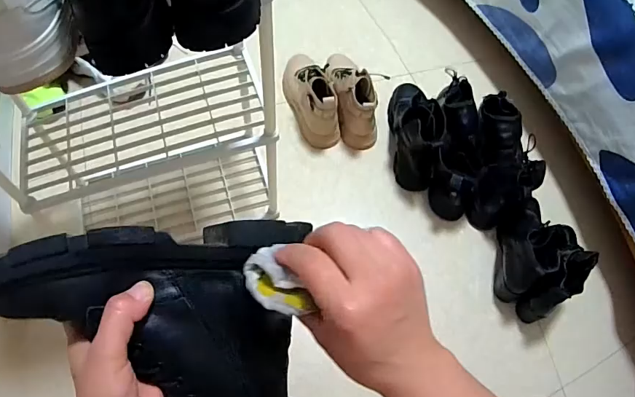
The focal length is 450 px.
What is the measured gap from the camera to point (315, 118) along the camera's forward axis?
2.882ft

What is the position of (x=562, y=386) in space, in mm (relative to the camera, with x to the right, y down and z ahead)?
(497, 359, 735)

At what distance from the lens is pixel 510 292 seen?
0.776m

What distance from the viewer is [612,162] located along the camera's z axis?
76.4 centimetres

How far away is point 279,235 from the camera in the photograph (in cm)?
32.2

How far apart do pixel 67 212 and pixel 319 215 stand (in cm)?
50.3

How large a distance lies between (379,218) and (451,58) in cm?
50.2

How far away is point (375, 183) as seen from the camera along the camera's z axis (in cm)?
91.4

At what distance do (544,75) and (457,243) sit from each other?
1.401ft

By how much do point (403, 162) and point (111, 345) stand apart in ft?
2.394

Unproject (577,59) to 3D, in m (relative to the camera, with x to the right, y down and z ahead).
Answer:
(0.537, -0.284, 0.775)

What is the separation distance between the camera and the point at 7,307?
23.4cm

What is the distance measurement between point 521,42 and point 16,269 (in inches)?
40.65

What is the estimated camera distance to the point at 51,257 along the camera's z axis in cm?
23.2

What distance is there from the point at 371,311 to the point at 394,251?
54 mm

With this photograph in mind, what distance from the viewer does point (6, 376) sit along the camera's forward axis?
2.100 feet

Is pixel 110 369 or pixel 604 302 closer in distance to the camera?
pixel 110 369

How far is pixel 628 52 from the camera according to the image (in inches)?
26.00

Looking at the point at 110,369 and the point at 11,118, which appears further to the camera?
the point at 11,118

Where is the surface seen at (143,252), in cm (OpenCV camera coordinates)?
(-11.0, 3.4, 27.0)
